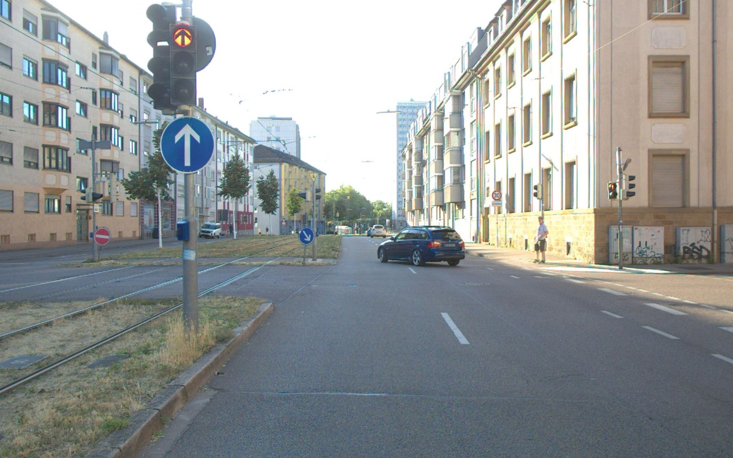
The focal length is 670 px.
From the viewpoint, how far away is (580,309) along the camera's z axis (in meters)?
12.2

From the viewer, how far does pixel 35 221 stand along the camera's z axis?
43.4 m

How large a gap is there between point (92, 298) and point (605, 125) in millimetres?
19522

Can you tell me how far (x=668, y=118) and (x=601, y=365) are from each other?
67.6 feet

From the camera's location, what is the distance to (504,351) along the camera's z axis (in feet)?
26.7

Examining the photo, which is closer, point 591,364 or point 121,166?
point 591,364

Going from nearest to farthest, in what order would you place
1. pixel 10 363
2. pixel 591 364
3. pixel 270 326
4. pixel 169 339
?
pixel 10 363
pixel 591 364
pixel 169 339
pixel 270 326

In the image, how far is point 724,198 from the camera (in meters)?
25.2

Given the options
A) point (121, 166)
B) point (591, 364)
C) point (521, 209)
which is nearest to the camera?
point (591, 364)

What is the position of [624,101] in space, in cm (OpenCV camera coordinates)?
(974, -460, 2513)

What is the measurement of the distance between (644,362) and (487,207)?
37.8 metres

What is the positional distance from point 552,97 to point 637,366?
24.6 meters

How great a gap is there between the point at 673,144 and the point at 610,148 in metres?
2.43

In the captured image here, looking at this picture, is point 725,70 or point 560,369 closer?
point 560,369

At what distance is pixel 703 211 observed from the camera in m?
25.1

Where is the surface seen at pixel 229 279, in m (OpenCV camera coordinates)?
(-3.59, 1.27, 17.52)

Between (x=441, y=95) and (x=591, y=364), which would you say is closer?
(x=591, y=364)

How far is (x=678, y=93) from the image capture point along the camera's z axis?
25.4m

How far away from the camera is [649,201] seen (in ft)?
82.7

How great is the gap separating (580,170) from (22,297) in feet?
68.2

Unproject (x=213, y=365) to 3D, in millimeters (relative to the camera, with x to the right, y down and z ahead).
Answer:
(-1536, 1305, 6691)

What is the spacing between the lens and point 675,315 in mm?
11507

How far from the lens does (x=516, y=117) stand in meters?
36.3
